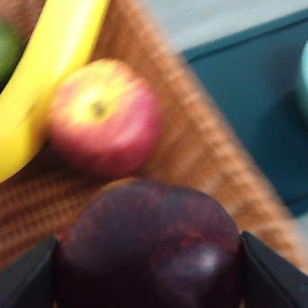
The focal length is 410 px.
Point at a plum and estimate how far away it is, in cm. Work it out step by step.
Pixel: (151, 271)
Edges: (56, 272), (239, 272)
Size in the image = 239 − 56 = 183 px
True size ≈ 4.9 cm
Depth = focal length × true size ÷ size in the image = 410 × 4.9 ÷ 183 = 11.0 cm
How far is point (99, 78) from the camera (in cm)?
25.2
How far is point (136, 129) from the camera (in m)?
0.244
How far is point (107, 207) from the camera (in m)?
0.116
